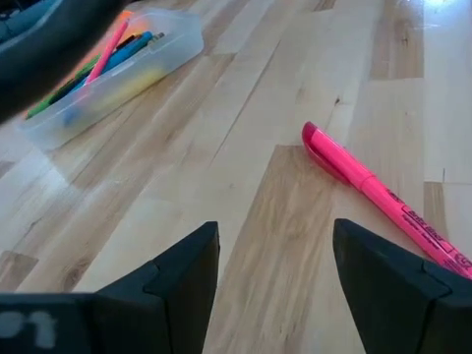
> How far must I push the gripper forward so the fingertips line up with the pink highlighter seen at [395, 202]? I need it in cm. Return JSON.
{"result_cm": 4.5}
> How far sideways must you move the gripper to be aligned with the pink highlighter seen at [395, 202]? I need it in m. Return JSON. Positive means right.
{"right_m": 0.060}
